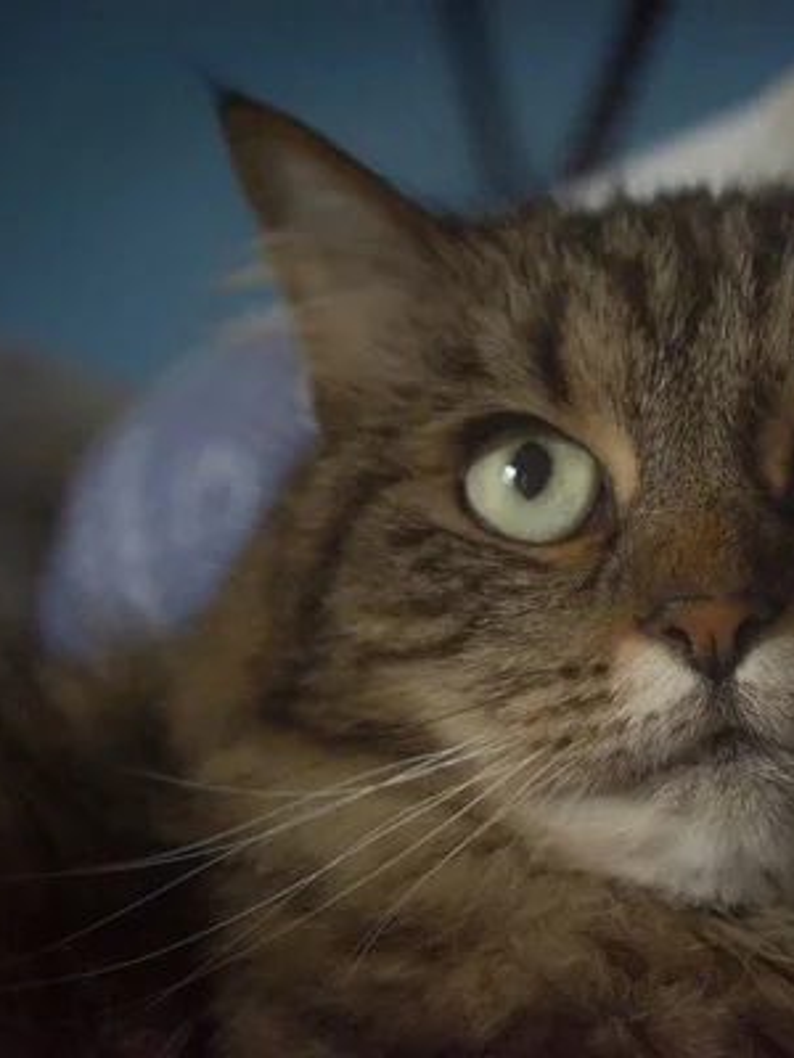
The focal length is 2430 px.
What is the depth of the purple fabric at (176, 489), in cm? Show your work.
Opposite edges: (277, 331), (67, 650)
Actual span: about 5.0 cm
Apparent span = sqrt((277 - 67)^2 + (650 - 331)^2) = 382 px
Distance = focal length * actual span / apparent span = 2430 * 5.0 / 382 = 31.8 cm
